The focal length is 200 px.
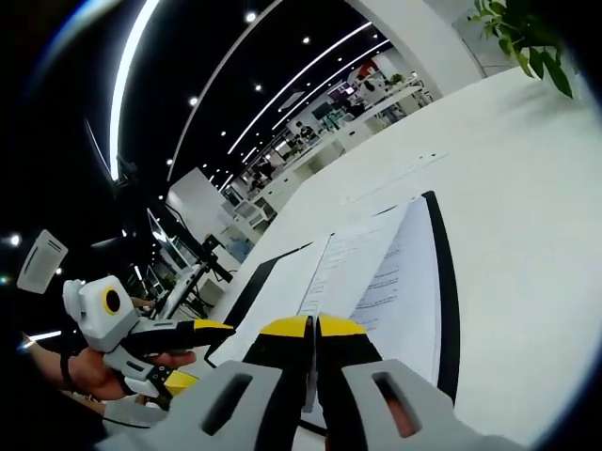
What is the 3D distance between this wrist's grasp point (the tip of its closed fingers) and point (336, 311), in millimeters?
99

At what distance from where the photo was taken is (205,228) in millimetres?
4110

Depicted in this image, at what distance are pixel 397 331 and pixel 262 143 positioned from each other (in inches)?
245.19

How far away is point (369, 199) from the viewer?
1.300 feet

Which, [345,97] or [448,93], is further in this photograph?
[345,97]

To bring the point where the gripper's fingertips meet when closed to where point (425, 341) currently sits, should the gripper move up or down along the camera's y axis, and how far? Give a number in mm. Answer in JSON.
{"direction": "down", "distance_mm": 25}

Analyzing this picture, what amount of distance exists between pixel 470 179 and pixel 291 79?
5.265 metres

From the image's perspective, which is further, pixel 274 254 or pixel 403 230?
pixel 274 254

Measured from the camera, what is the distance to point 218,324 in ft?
0.627

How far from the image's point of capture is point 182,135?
2846 mm

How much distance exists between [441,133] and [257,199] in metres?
3.148

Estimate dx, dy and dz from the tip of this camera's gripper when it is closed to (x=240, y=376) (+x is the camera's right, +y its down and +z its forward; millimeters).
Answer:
(-27, -13, -75)

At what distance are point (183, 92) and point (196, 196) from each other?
2.580 meters

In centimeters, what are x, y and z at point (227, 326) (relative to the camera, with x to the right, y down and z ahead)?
(-9.3, 11.0, 19.4)

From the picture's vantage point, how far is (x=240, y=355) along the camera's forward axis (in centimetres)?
26.8

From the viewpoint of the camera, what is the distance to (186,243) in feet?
2.141

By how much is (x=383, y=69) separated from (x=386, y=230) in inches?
293.37

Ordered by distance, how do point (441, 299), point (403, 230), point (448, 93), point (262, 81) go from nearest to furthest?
point (441, 299), point (403, 230), point (448, 93), point (262, 81)

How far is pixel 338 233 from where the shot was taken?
36.9 cm

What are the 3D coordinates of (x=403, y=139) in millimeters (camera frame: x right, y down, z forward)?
(298, -286, 530)

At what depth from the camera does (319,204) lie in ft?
2.015

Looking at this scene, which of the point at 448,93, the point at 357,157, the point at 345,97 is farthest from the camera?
the point at 345,97

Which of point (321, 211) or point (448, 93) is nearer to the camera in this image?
point (321, 211)

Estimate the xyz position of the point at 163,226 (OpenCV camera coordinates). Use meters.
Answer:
(-0.456, -0.010, 0.505)

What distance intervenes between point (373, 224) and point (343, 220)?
0.108 m

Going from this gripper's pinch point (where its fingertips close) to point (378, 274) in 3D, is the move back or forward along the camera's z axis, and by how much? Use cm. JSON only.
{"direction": "forward", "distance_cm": 8.8}

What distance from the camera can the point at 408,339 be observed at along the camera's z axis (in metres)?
0.128
